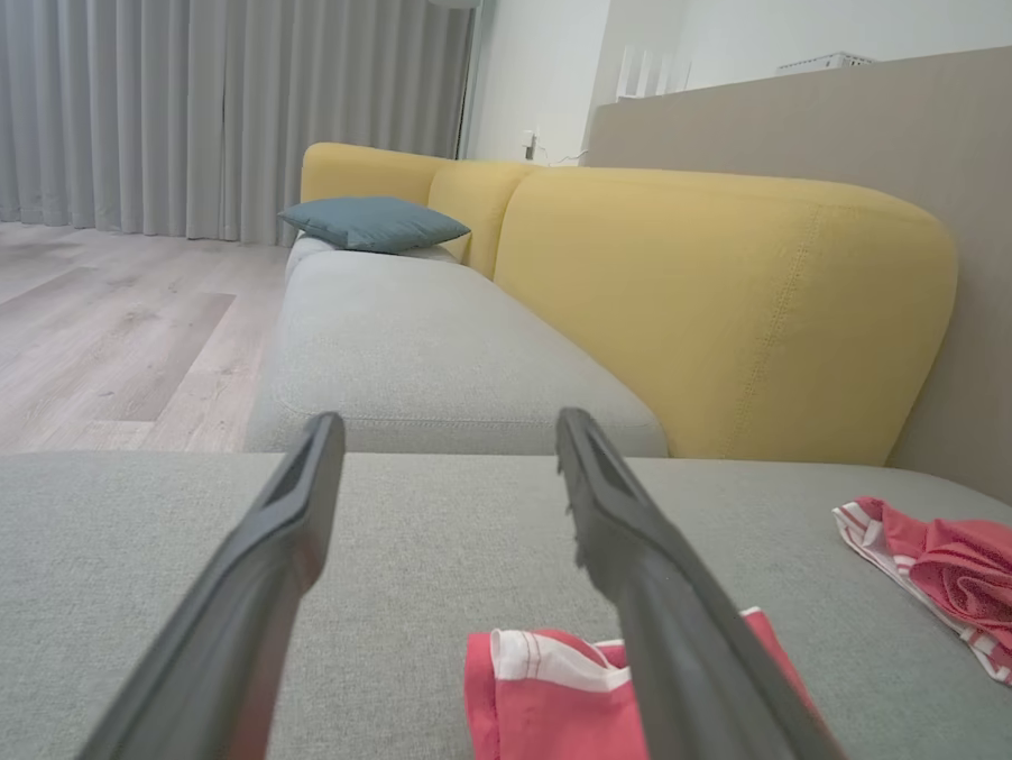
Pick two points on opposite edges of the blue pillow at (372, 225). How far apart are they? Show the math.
True size ≈ 57.5 cm
Opposite edges: (291, 225), (462, 225)
Apparent size = 462 - 291 = 171 px
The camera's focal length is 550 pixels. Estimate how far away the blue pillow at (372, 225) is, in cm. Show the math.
Depth = focal length · true size / apparent size = 550 · 57.5 / 171 = 184.9 cm
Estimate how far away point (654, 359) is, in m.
0.862
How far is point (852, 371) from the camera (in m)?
0.694
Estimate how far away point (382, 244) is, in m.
1.674
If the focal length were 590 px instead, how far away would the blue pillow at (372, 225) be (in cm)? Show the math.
Depth = focal length · true size / apparent size = 590 · 57.5 / 171 = 198.4 cm
